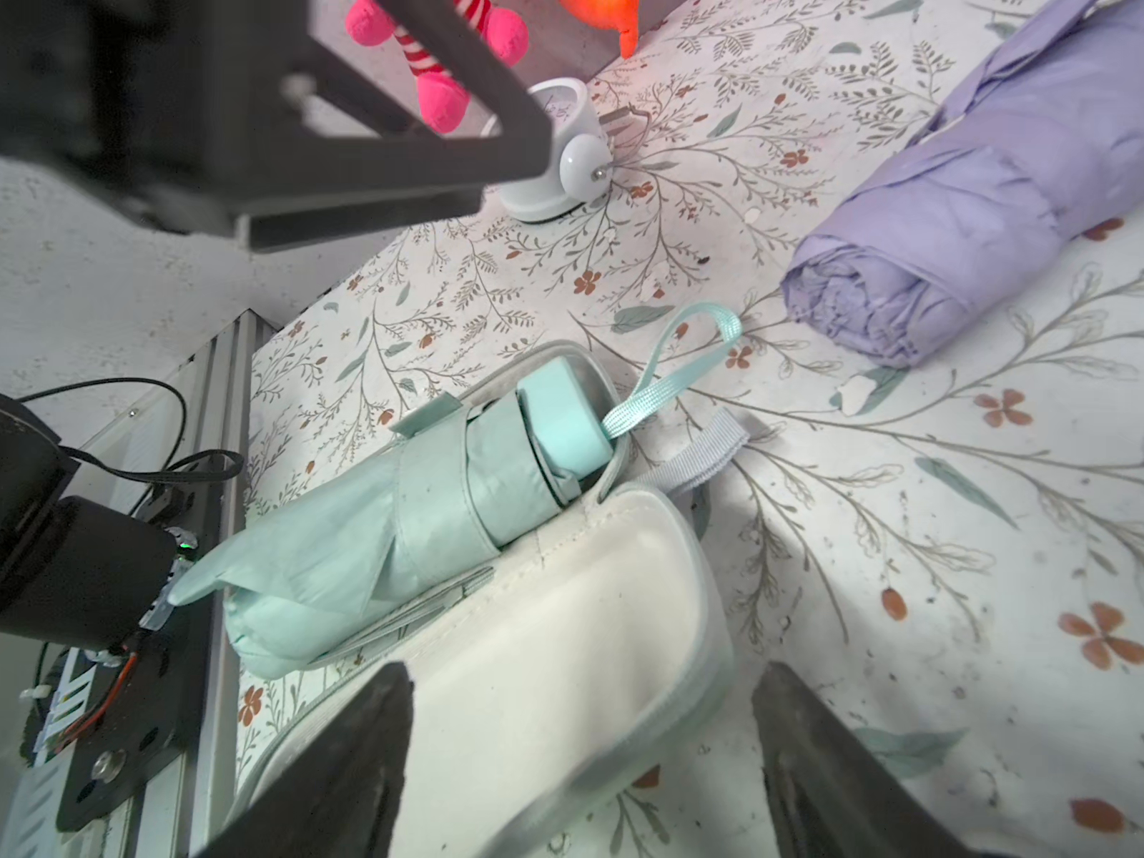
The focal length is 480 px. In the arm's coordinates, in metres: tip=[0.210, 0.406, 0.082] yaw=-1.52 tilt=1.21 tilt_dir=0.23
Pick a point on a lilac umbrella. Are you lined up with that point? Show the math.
Lilac umbrella: at (1117, 99)
Where the gripper would land if lowered straight down: (681, 746)
Offset right in the image ~ 0.164 m
Offset up in the image ~ 0.137 m
Image right, in the arm's axes = (cos(yaw), sin(yaw)) = (cos(-1.52), sin(-1.52)) = (0.051, -0.999)
Image up, in the arm's axes = (-sin(yaw), cos(yaw)) = (0.999, 0.051)
Move = offset right * image right + offset up * image up = 0.164 * (0.051, -0.999) + 0.137 * (0.999, 0.051) = (0.145, -0.157) m
Target = tip + move = (0.210, 0.406) + (0.145, -0.157) = (0.355, 0.249) m
Length of the move = sqrt(0.145**2 + (-0.157)**2) = 0.214 m
Lined up (within 0.02 m)? 0.214 >= 0.02, so no
